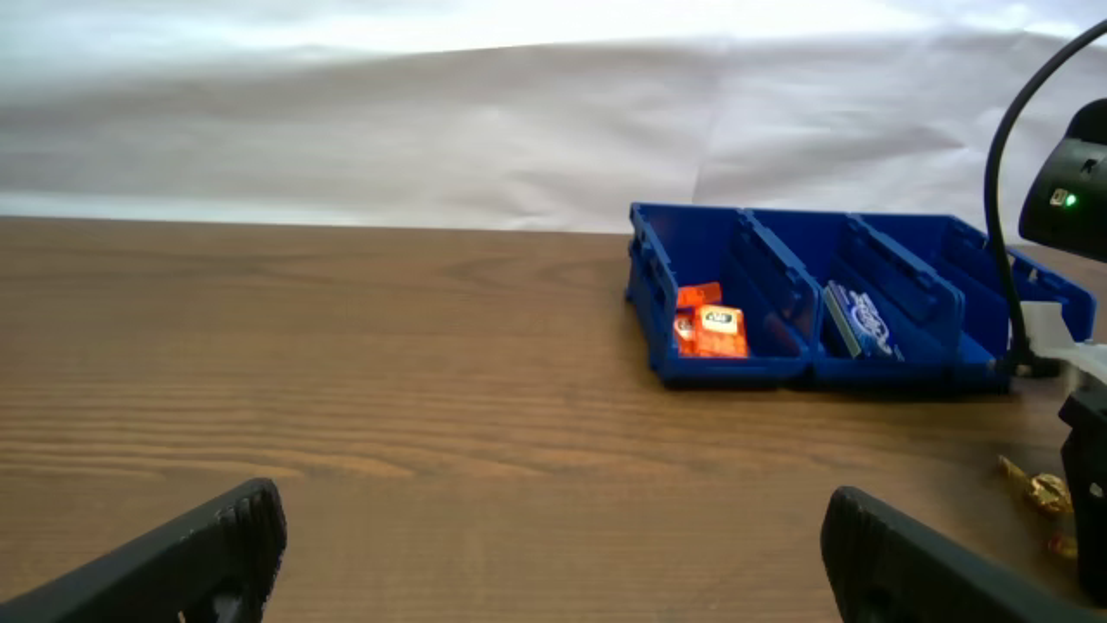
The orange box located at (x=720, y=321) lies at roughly 41.4 centimeters from the camera.
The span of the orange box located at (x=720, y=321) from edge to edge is 3.5 centimeters.
